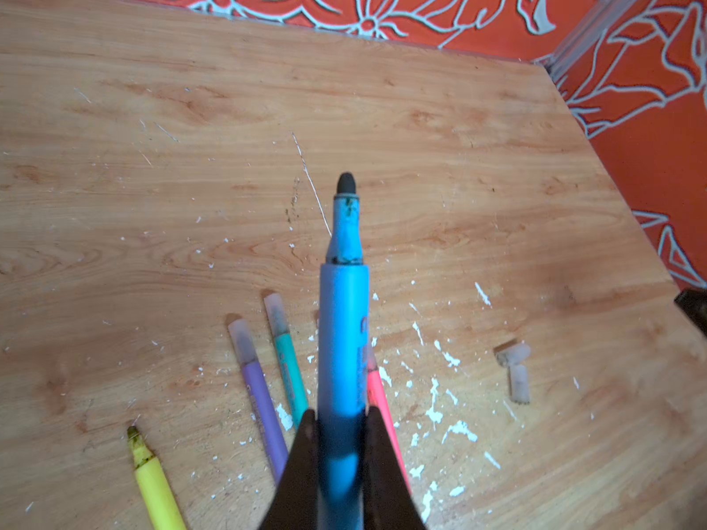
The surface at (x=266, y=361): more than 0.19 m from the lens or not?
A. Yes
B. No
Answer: A
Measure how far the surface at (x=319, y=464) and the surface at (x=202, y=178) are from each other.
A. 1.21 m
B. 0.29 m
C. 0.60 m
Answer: B
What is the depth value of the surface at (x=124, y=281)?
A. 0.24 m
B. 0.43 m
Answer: A
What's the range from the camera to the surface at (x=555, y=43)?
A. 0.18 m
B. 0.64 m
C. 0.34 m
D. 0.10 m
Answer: B
